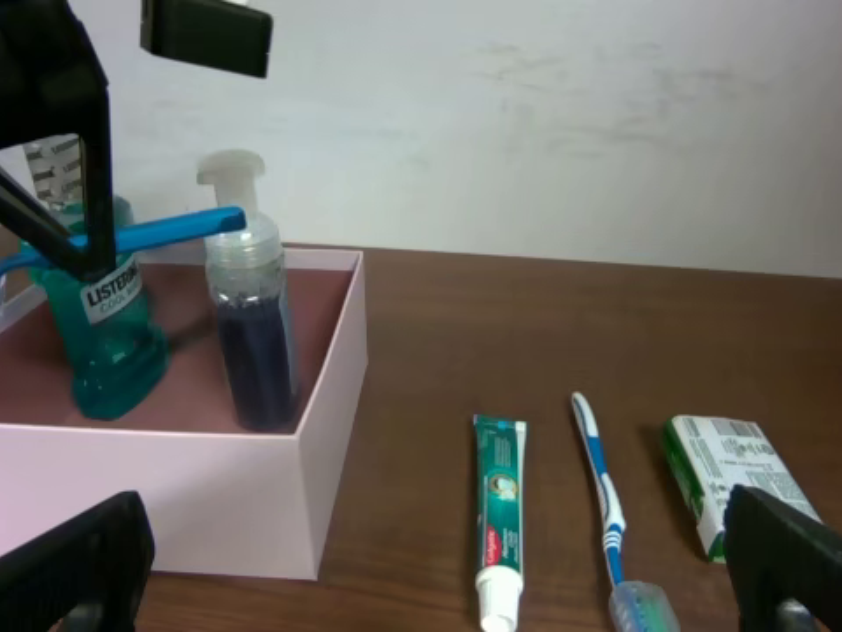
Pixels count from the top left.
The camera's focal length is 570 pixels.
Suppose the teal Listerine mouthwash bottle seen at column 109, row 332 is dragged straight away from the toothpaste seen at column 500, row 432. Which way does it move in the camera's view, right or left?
Left.
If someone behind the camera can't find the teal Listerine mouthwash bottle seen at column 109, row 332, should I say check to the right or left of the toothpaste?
Left.
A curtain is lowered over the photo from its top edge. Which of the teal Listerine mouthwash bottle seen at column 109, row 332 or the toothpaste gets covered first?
The teal Listerine mouthwash bottle.
